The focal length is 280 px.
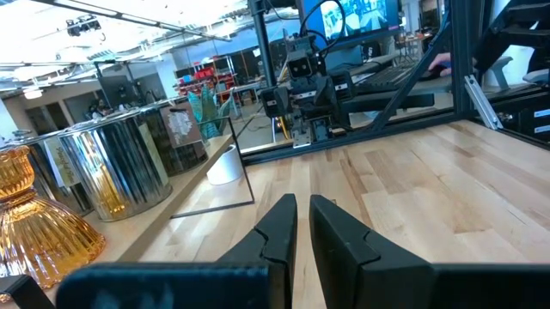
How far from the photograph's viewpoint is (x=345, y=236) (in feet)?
0.232

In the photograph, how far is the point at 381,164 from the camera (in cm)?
45.7

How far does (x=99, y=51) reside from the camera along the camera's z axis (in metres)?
3.473

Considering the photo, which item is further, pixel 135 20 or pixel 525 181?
pixel 135 20

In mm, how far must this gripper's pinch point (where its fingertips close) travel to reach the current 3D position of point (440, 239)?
250

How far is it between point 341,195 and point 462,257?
0.553ft

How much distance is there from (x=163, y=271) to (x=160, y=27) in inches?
165.51

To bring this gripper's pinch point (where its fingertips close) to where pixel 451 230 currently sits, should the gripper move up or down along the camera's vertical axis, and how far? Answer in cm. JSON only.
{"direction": "down", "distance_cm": 6.0}

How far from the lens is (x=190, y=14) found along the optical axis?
11.802 ft

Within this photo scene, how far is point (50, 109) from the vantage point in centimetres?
346.9

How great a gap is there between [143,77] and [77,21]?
96.3 cm

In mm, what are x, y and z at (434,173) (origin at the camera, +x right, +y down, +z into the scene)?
(226, 24, 398)

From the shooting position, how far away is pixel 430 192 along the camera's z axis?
0.363 meters

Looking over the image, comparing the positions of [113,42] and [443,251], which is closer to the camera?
[443,251]

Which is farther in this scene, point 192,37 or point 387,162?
point 192,37

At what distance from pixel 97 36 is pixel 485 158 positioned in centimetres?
422.2

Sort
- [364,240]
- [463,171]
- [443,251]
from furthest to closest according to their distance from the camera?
[463,171] → [443,251] → [364,240]

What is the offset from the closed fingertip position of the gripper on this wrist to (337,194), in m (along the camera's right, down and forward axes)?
(0.078, 0.036, 0.301)

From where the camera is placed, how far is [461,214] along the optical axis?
1.031 ft

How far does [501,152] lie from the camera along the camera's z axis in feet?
1.331

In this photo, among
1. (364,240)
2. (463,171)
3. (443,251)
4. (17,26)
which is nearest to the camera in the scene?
(364,240)

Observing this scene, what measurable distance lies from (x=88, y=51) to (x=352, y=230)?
4336 millimetres

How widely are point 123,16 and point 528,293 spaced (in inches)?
168.57

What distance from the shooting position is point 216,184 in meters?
0.537

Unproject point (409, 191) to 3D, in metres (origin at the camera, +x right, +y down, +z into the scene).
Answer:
(0.179, 0.047, 0.375)

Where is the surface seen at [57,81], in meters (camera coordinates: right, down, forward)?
(-2.741, -0.939, 3.425)

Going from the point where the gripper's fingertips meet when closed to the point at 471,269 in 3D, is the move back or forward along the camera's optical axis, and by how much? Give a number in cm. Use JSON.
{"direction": "back", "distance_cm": 7.4}
